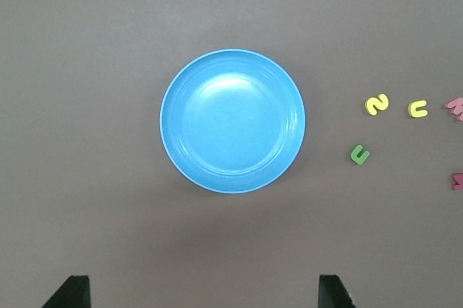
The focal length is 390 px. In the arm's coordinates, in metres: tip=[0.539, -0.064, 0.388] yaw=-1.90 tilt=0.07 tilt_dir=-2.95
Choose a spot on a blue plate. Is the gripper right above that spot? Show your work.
Blue plate: pixel (232, 112)
Going straight down, the gripper lands at: (213, 140)
Error right in the image ≈ 0.028 m
Error up in the image ≈ 0.039 m
Image right, in the arm's axes = (cos(yaw), sin(yaw)) = (cos(-1.90), sin(-1.90)) = (-0.323, -0.946)
Image up, in the arm's axes = (-sin(yaw), cos(yaw)) = (0.946, -0.323)
Move = error right * image right + error up * image up = 0.028 * (-0.323, -0.946) + 0.039 * (0.946, -0.323) = (0.028, -0.039) m
Target = tip + move = (0.539, -0.064) + (0.028, -0.039) = (0.567, -0.103) m
Length of the move = sqrt(0.028^2 + (-0.039)^2) = 0.048 m
Lined up (within 0.02 m)? 0.048 >= 0.02, so no
